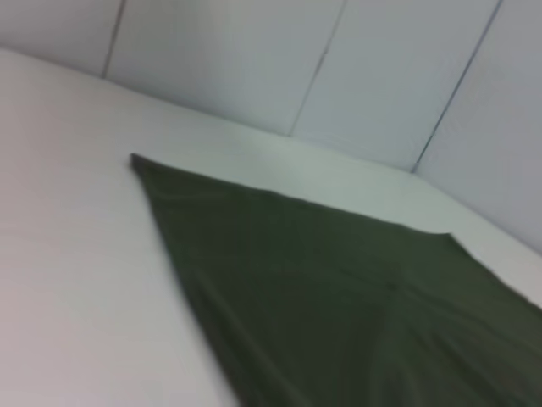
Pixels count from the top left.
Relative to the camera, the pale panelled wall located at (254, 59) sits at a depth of 995 millimeters.
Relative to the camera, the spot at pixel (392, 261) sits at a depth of 626 millimeters.
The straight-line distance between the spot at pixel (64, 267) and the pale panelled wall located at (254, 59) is 732 millimeters.
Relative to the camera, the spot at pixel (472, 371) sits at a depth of 441 millimeters.
